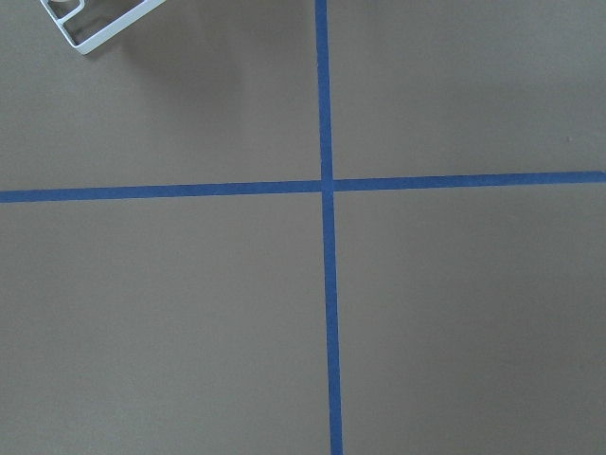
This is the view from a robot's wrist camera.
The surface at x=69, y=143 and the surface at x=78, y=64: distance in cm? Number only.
6.7

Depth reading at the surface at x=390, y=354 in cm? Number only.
37.0

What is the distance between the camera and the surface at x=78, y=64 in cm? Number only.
37.3

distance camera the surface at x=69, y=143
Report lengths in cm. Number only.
37.3

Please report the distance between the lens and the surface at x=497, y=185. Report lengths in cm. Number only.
37.2

